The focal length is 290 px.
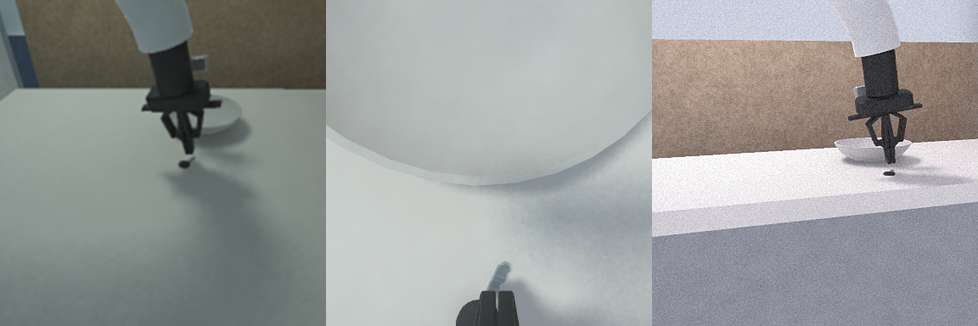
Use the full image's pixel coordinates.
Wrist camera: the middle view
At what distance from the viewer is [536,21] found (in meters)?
0.131

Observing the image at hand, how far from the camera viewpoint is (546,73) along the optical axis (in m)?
0.131

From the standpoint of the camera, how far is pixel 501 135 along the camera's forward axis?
0.118m

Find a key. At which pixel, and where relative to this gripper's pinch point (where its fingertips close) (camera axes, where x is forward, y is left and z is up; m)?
[471,306], offset (0.015, 0.012, -0.005)

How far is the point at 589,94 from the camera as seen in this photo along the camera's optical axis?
12.0cm

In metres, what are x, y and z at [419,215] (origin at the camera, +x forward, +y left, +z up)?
(0.136, 0.032, -0.024)

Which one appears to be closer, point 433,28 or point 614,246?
point 433,28

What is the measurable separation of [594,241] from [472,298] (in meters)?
0.068

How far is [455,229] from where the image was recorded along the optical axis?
139mm

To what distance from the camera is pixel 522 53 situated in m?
0.131

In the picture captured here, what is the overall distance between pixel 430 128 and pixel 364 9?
0.055 meters

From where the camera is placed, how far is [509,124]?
0.398ft

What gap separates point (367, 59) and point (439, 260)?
9.2 cm

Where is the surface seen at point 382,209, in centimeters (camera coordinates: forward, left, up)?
(13.4, 4.7, -2.1)

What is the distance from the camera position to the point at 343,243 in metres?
0.133

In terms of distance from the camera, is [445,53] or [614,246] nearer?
[445,53]

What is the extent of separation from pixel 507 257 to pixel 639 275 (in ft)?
0.247
